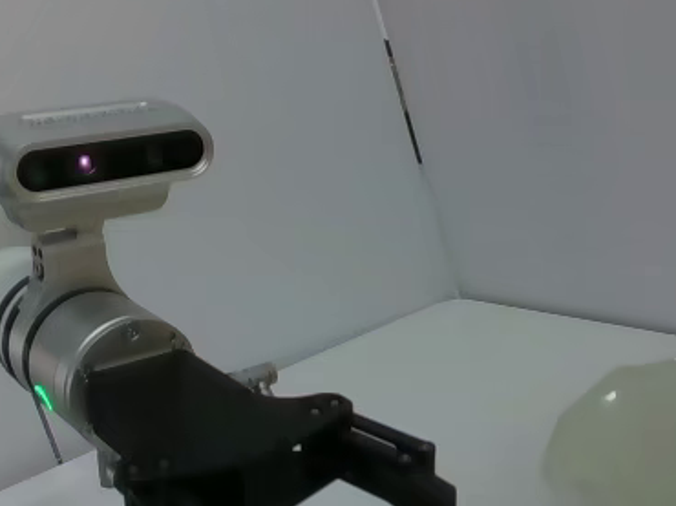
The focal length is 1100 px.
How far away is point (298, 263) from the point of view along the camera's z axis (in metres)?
1.02

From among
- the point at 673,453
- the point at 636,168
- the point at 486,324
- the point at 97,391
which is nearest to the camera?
the point at 97,391

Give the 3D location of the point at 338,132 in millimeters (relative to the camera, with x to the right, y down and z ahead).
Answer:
(1, -110, 1020)

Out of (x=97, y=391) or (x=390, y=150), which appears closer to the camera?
(x=97, y=391)

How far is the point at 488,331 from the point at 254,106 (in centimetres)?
28.5

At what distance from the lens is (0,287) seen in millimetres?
506

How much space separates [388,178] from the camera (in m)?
1.04

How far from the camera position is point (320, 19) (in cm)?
100.0

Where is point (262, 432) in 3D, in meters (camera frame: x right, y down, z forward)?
(-0.027, 0.064, 0.388)

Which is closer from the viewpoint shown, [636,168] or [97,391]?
[97,391]

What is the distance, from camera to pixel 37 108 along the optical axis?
2.988ft

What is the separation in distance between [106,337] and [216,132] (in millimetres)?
551

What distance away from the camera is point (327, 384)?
91.7 centimetres

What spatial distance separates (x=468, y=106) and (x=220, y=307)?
0.917 ft

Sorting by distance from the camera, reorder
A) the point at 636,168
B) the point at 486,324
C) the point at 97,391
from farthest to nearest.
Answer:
the point at 486,324 → the point at 636,168 → the point at 97,391

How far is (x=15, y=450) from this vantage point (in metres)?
0.93

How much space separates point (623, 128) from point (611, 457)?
0.29 m

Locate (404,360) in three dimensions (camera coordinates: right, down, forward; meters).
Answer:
(0.056, 0.090, 0.920)

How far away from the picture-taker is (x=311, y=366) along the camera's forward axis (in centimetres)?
98.4

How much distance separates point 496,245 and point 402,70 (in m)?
0.18

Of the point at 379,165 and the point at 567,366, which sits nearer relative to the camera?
the point at 567,366

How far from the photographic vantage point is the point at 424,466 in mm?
392

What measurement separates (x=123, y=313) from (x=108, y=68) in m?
0.52
